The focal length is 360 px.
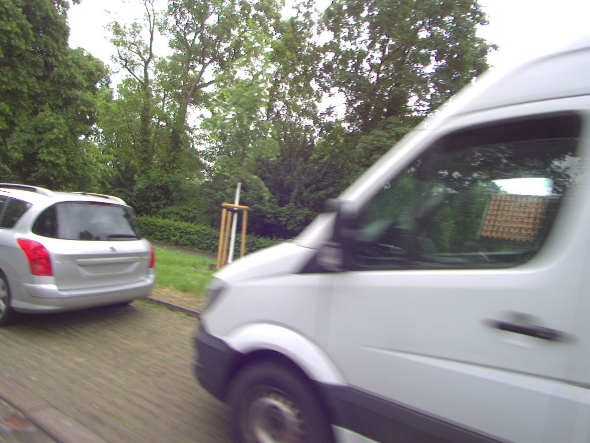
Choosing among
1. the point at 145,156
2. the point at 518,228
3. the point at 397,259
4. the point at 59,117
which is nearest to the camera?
the point at 518,228

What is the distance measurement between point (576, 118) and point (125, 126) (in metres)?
29.3

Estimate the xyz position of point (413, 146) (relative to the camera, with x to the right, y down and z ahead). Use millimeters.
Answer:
(588, -358, 1868)

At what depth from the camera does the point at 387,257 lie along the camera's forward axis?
202 cm

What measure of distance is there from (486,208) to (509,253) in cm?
20

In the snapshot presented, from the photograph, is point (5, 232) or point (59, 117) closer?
point (5, 232)

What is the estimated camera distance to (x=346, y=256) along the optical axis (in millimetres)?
1838

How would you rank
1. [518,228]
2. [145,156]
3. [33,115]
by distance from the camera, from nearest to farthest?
[518,228] → [33,115] → [145,156]

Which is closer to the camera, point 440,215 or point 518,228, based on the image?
point 518,228

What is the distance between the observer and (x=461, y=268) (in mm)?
1639

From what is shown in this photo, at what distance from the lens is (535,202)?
1572mm

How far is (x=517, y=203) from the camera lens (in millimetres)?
1598

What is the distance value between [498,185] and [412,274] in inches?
20.5

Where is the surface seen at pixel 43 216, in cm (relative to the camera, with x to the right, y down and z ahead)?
(-271, -5, 377)

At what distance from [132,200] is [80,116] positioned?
26.2 feet

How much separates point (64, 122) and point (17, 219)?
14650 millimetres

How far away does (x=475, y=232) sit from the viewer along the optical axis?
1.65 meters

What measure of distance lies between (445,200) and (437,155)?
0.21m

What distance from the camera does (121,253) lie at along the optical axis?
14.2 ft

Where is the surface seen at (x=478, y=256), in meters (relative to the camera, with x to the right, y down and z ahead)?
(0.80, 0.15, 1.65)

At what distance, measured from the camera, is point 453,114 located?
1804mm

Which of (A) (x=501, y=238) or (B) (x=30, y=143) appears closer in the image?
(A) (x=501, y=238)

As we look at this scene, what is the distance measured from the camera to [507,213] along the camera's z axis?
163cm
